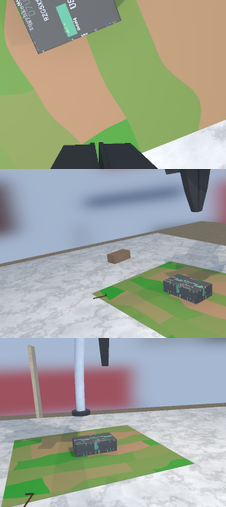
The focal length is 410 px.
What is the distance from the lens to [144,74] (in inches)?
13.72

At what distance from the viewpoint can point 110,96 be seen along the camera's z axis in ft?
1.15

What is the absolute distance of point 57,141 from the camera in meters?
0.36

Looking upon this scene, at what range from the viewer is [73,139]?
1.185 feet

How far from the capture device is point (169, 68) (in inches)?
13.78

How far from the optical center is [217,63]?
0.35 meters

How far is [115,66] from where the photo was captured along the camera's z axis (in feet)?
1.12
